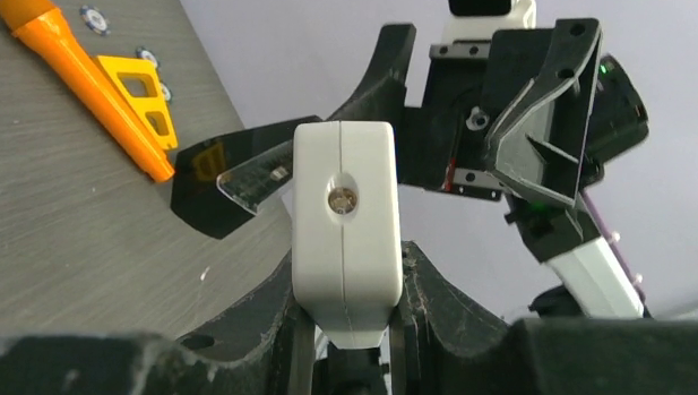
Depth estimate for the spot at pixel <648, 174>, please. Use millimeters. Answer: Depth: 756 mm.
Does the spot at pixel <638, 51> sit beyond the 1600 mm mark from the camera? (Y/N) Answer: N
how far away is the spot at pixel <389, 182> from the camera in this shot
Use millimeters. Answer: About 93 mm.
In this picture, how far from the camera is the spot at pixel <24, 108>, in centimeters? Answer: It's roughly 46.8 cm from the lens.
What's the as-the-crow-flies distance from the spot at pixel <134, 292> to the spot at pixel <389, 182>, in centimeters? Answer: My estimate is 47.3 cm.
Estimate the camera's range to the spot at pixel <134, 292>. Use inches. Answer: I'd estimate 19.6 in.
